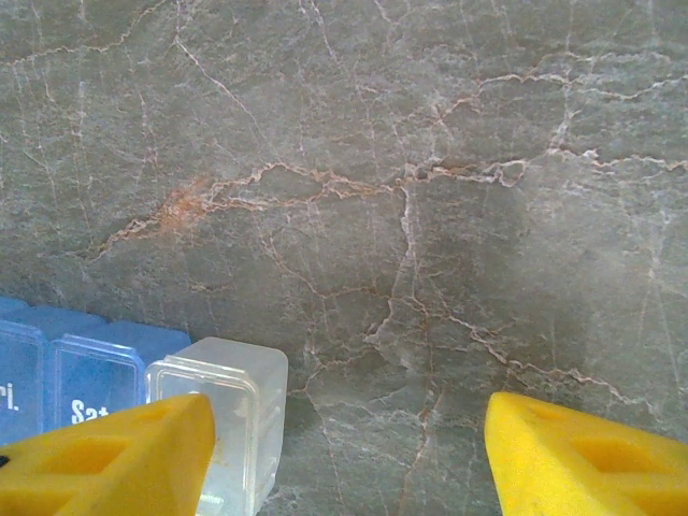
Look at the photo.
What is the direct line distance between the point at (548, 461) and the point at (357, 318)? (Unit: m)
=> 0.05 m
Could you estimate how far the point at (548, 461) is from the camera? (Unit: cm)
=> 7 cm
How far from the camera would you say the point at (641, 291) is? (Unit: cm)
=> 9 cm
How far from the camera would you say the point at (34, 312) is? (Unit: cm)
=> 12 cm
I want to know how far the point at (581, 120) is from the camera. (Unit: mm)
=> 89 mm
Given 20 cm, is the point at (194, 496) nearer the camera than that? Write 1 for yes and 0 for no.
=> 1
